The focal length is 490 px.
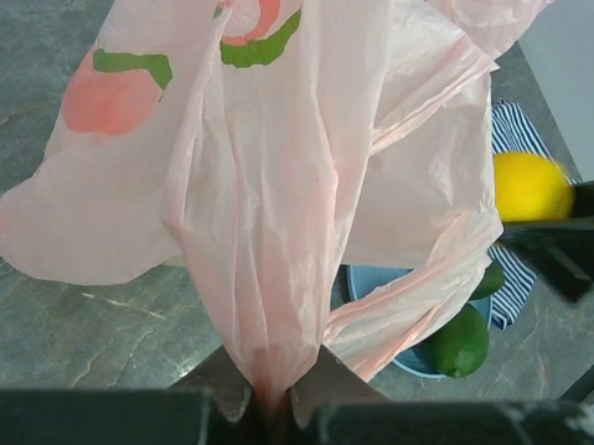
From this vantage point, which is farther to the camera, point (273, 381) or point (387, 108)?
point (387, 108)

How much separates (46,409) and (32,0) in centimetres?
48.5

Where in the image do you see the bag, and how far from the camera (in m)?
(285, 169), 0.100 m

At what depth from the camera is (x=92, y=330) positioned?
365 mm

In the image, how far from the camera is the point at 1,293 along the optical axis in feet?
1.122

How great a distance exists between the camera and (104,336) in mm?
369

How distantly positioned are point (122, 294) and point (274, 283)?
32.7 centimetres

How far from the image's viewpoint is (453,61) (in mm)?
134

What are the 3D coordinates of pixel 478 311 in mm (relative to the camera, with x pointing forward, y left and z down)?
(500, -185, 92)

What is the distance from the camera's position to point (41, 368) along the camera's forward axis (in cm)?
34.1

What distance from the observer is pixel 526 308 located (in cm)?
62.9

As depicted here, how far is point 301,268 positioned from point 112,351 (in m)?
0.326

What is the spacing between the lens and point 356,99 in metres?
0.113

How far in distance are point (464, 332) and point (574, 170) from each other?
470mm

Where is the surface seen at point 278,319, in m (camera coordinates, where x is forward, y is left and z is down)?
(0.088, 0.003, 0.018)

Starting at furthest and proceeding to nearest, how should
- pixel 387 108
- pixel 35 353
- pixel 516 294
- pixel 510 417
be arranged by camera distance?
pixel 516 294 → pixel 35 353 → pixel 387 108 → pixel 510 417

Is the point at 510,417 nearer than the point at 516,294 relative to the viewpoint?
Yes

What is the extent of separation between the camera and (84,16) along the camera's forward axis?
43.8 centimetres
